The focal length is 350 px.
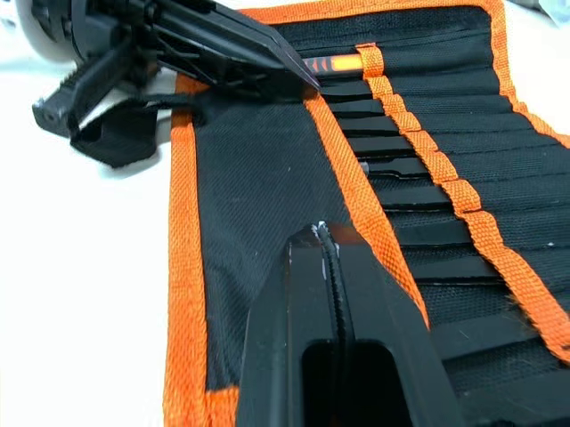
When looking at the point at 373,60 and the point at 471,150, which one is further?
the point at 373,60

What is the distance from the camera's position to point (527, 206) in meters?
0.119

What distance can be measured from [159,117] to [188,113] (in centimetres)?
1.3

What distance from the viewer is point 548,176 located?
0.128m

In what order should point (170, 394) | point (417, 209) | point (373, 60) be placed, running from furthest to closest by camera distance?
point (373, 60) → point (417, 209) → point (170, 394)

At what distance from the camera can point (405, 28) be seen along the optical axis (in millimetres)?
183

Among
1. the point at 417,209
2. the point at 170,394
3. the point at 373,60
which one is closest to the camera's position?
the point at 170,394

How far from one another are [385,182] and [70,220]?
0.117 meters

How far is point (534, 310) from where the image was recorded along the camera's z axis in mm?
94

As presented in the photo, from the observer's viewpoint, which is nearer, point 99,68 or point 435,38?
point 99,68

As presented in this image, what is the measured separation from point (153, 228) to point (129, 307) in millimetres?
29

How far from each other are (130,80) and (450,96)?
15.1cm

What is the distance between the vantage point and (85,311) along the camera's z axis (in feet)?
0.338

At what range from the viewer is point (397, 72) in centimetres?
17.4

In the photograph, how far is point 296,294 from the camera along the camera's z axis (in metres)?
0.063

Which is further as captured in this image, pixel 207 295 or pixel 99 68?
pixel 99 68

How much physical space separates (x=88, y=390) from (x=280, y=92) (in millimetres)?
129

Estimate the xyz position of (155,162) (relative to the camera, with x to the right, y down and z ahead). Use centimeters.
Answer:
(-5.2, -2.0, 14.0)

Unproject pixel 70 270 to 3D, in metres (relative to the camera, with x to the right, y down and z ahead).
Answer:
(-0.070, 0.019, 0.112)

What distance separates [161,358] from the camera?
0.306 ft

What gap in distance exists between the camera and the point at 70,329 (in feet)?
0.326

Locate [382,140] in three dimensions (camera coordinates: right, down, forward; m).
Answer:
(0.041, -0.030, 0.145)

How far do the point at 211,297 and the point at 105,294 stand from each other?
0.118 ft
